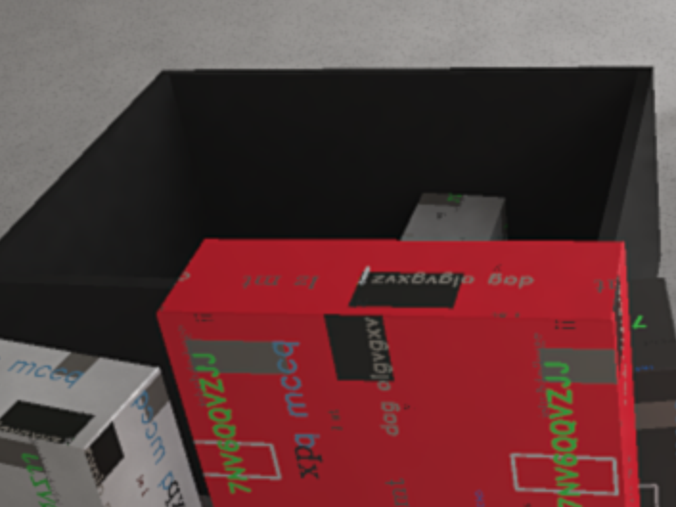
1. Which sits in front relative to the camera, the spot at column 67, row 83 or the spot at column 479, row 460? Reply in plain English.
The spot at column 479, row 460 is closer.
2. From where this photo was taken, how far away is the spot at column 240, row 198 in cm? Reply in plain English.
Estimated at 107.6 centimeters.
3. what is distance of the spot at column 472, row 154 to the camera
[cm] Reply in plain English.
98.1 centimeters or so.
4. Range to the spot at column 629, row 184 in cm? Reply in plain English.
Looks like 77.4 centimeters.
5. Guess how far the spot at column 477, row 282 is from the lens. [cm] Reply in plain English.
Looks like 49.2 centimeters.
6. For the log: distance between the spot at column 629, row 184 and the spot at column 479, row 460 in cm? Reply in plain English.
Best guess: 31.7 centimeters.
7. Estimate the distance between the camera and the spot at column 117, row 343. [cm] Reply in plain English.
Estimated at 79.6 centimeters.
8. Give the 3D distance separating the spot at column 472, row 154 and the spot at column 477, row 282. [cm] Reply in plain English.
Best guess: 50.0 centimeters.
